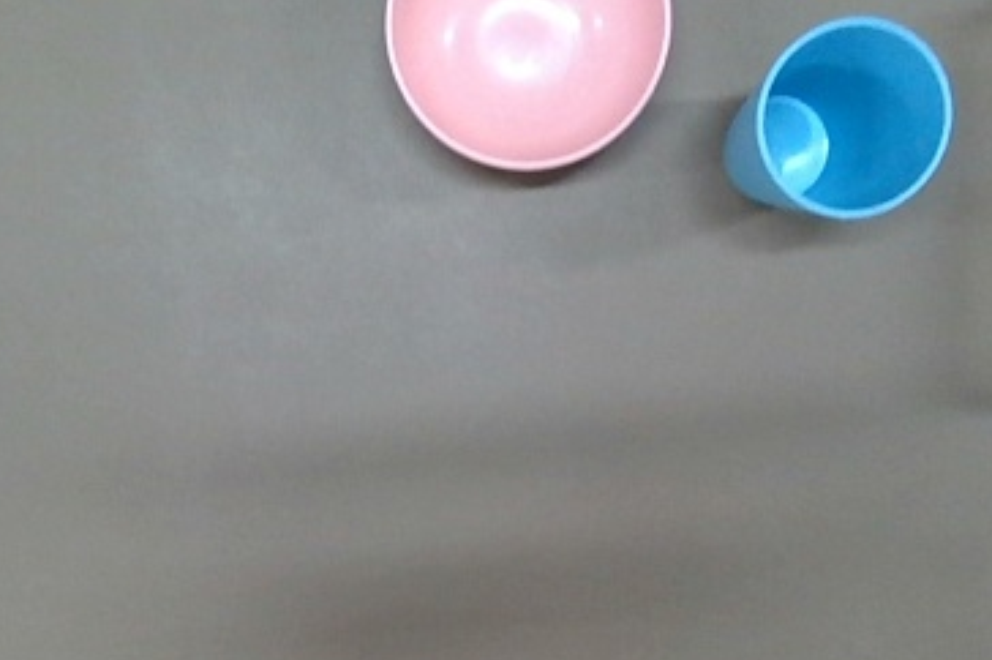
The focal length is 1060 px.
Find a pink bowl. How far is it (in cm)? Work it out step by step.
Position in the image: (527, 23)
Endpoints: (385, 23), (671, 23)
Size in the image = 671 - 385 = 286 px
Real size ~ 13.7 cm
Depth = focal length * real size / size in the image = 1060 * 13.7 / 286 = 50.8 cm
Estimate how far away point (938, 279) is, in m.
0.56
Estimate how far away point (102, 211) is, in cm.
57.1
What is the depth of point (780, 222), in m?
0.56
